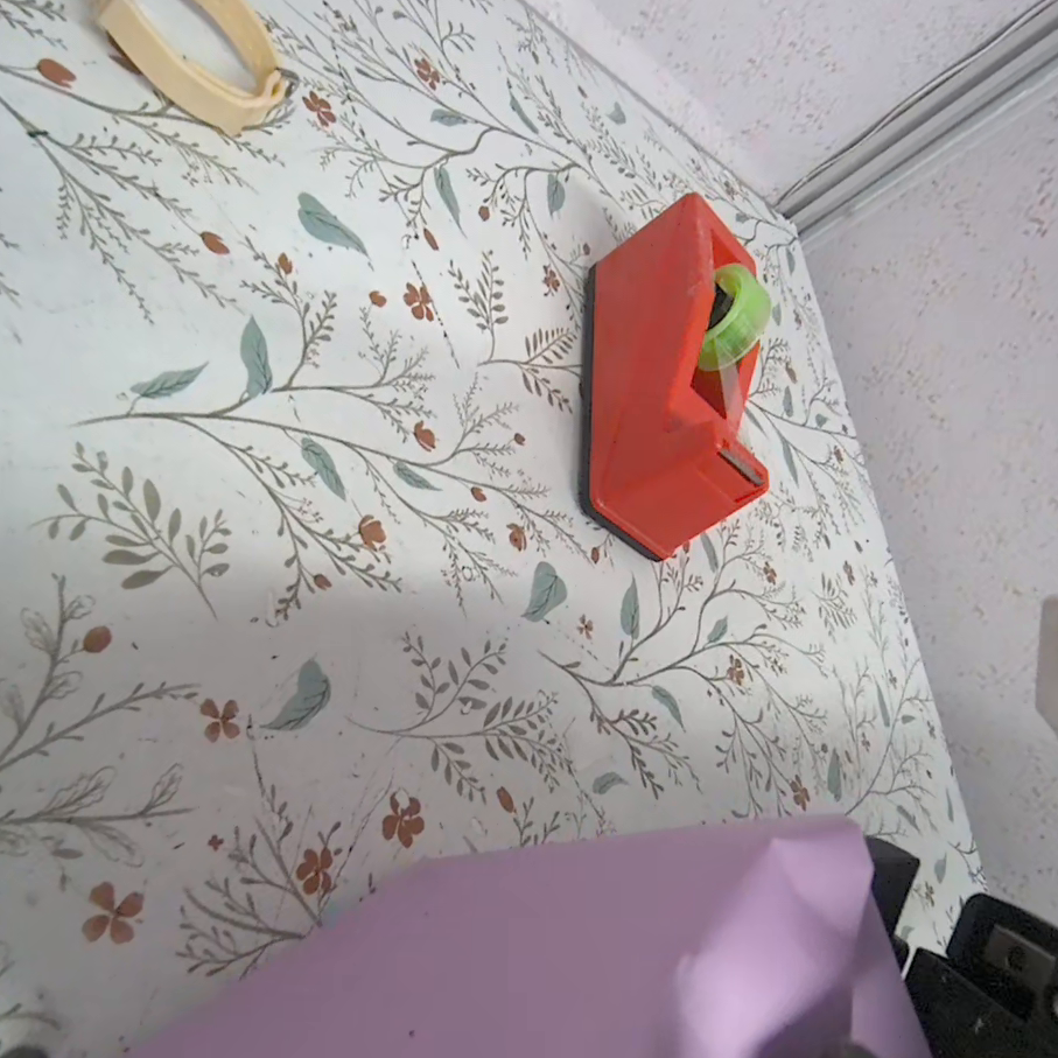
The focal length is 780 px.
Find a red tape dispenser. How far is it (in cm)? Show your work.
Location: (675, 294)
Edge pixels: (675, 552), (677, 201)
Span in the image = √((677 − 675)² + (552 − 201)²) = 351 px
Real span ≈ 16.3 cm
Depth = focal length × real span / span in the image = 780 × 16.3 / 351 = 36.2 cm
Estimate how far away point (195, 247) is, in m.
0.261
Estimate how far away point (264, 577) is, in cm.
24.4
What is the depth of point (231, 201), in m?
0.276
